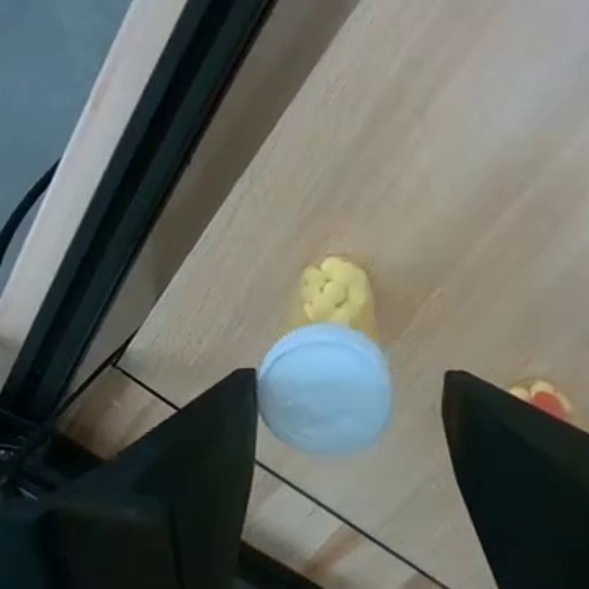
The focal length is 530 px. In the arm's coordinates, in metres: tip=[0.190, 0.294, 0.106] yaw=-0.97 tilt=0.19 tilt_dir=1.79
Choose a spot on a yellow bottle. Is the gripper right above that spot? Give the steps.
Yellow bottle: at (331, 372)
Where the gripper would land: (353, 391)
Offset right in the picture: about -0.004 m
Offset up in the picture: about 0.009 m
Picture right, in the arm's axes = (cos(yaw), sin(yaw)) = (cos(-0.97), sin(-0.97)) = (0.565, -0.825)
Picture up, in the arm's axes = (-sin(yaw), cos(yaw)) = (0.825, 0.565)
Move = offset right * picture right + offset up * picture up = -0.004 * (0.565, -0.825) + 0.009 * (0.825, 0.565) = (0.005, 0.008) m
Goal = tip + move = (0.190, 0.294) + (0.005, 0.008) = (0.195, 0.302) m
Distance to move = sqrt(0.005^2 + 0.008^2) = 0.009 m
Lined up (within 0.02 m)? 0.009 < 0.02, so yes
